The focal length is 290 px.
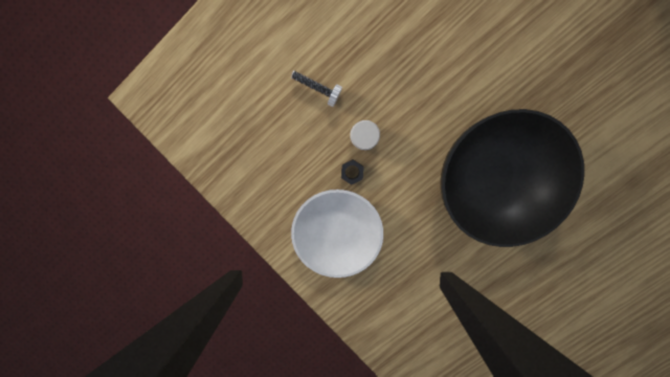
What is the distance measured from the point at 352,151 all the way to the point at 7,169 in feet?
4.633

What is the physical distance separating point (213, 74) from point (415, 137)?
246mm

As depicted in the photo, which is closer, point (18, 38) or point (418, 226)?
point (418, 226)

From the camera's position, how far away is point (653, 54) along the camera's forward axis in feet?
1.032

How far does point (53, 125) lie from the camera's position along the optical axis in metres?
1.017

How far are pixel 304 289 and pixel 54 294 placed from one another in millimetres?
1351

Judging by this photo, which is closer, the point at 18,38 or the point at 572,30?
the point at 572,30

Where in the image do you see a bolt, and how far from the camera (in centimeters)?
[318,87], 31.4 centimeters

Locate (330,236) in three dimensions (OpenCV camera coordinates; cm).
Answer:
(-0.6, 6.0, 35.8)

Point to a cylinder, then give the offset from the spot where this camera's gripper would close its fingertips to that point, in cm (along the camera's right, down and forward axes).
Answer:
[364, 135], offset (3.0, -9.5, 19.3)

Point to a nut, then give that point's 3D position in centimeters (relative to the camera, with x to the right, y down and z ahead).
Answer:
(357,177), at (2.6, -1.3, 33.4)

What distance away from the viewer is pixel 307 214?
0.346 meters

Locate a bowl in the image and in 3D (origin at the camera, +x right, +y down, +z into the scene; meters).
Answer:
(337, 234), at (0.003, 0.057, 0.358)

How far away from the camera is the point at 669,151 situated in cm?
33.3

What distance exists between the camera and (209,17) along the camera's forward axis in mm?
319

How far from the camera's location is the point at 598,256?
0.359 metres

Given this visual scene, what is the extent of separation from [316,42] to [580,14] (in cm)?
28.7

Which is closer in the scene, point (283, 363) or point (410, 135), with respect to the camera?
point (410, 135)

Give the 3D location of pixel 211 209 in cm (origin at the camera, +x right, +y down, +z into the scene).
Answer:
(-45.5, 7.9, 106.0)

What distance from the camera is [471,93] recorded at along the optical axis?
0.327 meters

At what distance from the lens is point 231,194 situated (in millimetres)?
356
